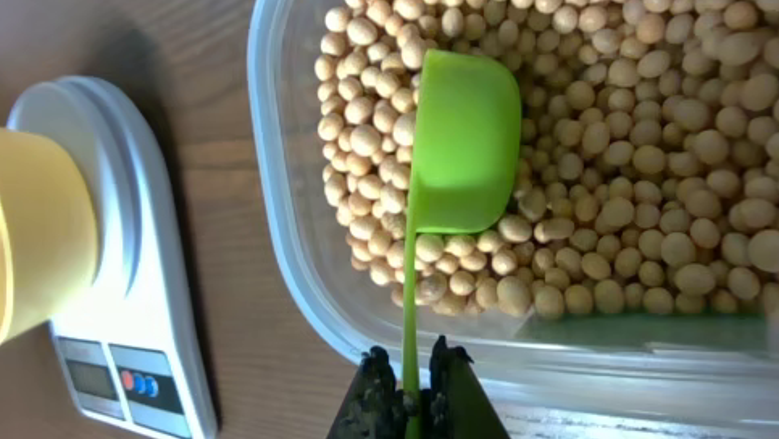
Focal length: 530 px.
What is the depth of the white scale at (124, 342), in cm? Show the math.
True size ≈ 21.8 cm
Opposite edges: (73, 76), (146, 434)
Apparent size = √((146 - 73)² + (434 - 76)²) = 365 px
Depth = focal length × true size / apparent size = 530 × 21.8 / 365 = 31.7 cm
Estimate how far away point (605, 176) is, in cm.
12.2
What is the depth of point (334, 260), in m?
0.146
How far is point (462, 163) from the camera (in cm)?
11.7
